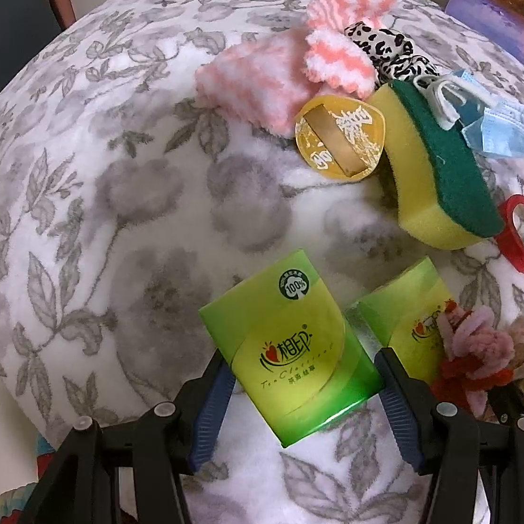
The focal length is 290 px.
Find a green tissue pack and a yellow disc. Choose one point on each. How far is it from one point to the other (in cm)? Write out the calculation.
Green tissue pack: pixel (290, 347), depth ≈ 10.0 cm
Yellow disc: pixel (342, 139), depth ≈ 14.1 cm
Gap in the image plane ≈ 10.1 cm
Depth gap = 14.1 - 10.0 = 4.1 cm
Total distance = √(gap in the image plane² + depth gap²) = √(10.1² + 4.1²) = 10.9 cm
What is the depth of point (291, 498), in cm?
12.3
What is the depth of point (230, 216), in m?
0.154
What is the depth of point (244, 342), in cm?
10.0
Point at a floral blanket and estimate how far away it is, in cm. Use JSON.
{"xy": [115, 200], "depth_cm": 15.0}
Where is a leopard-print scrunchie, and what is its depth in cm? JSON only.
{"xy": [384, 45], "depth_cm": 12.8}
